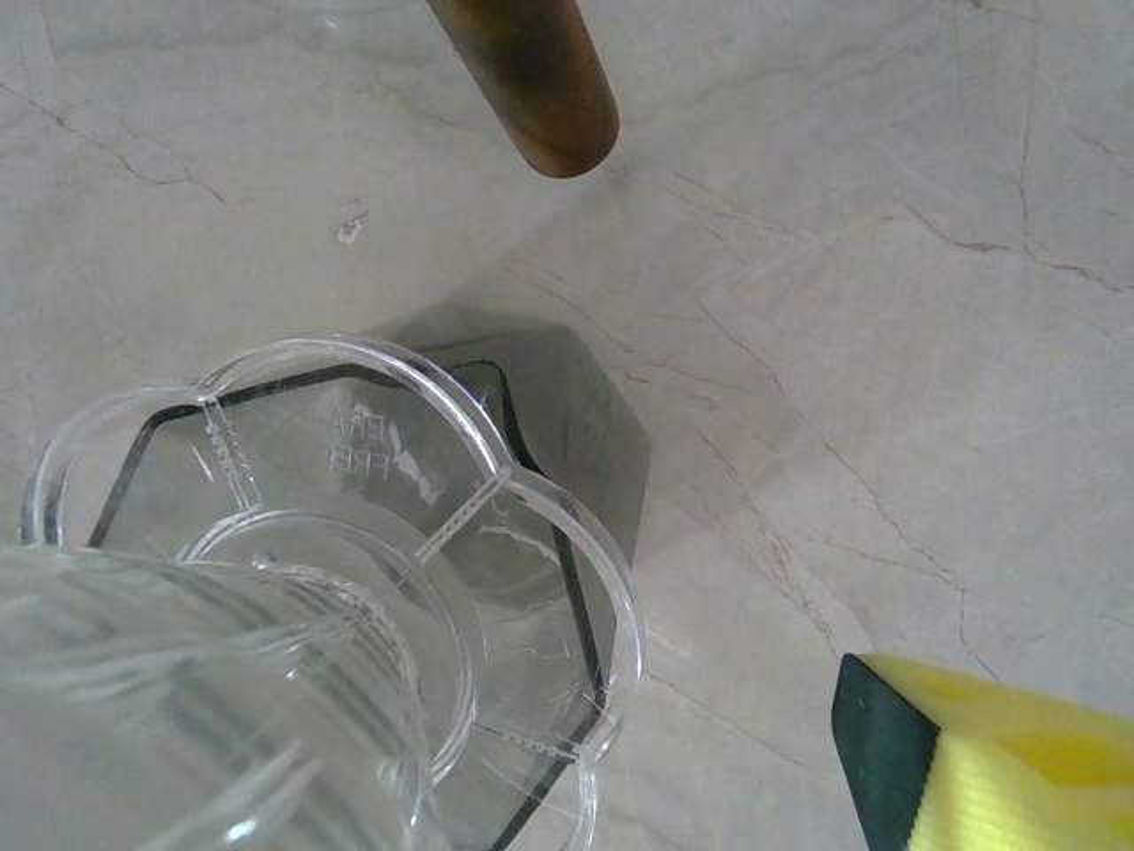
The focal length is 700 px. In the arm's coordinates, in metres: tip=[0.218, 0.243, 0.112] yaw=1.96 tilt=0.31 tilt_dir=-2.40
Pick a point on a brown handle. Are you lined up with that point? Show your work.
Brown handle: at (528, 54)
Where the gripper would land: (608, 491)
Offset right in the picture ≈ -0.008 m
Offset up in the picture ≈ 0.091 m
Picture right, in the arm's axes = (cos(yaw), sin(yaw)) = (cos(1.96), sin(1.96)) = (-0.379, 0.925)
Picture up, in the arm's axes = (-sin(yaw), cos(yaw)) = (-0.925, -0.379)
Move = offset right × picture right + offset up × picture up = -0.008 × (-0.379, 0.925) + 0.091 × (-0.925, -0.379) = (-0.081, -0.042) m
Goal = tip + move = (0.218, 0.243) + (-0.081, -0.042) = (0.137, 0.201) m
Distance to move = √((-0.081)² + (-0.042)²) = 0.091 m
Lined up (within 0.02 m)? 0.091 ≥ 0.02, so no
